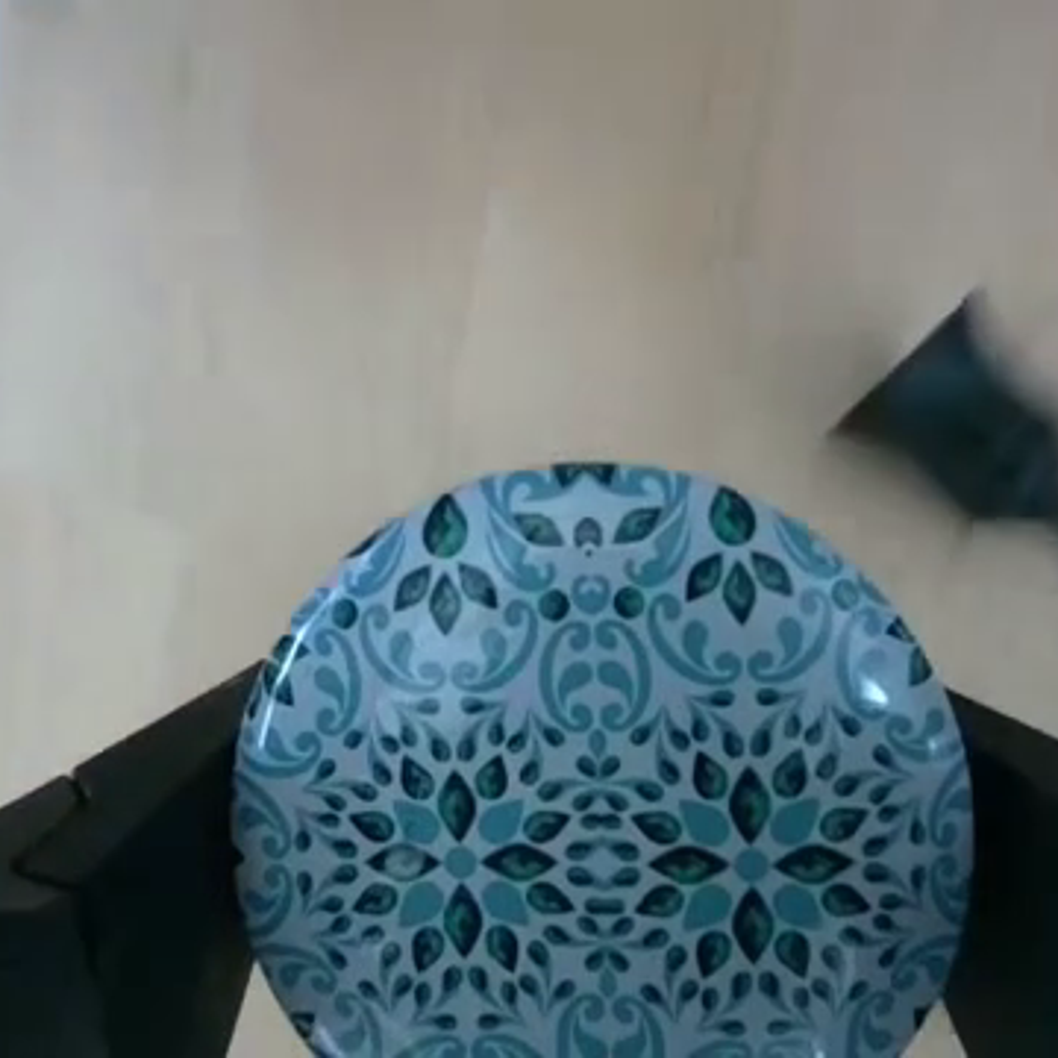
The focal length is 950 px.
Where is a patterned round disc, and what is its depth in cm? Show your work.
Location: (606, 827)
Opposite edges: (239, 761), (962, 761)
Size in the image = 962 − 239 = 723 px
Physical size ≈ 5.7 cm
Depth = focal length × physical size ÷ size in the image = 950 × 5.7 ÷ 723 = 7.5 cm
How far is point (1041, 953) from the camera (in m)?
0.07
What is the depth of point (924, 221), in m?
0.18
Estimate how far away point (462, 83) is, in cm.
19.0
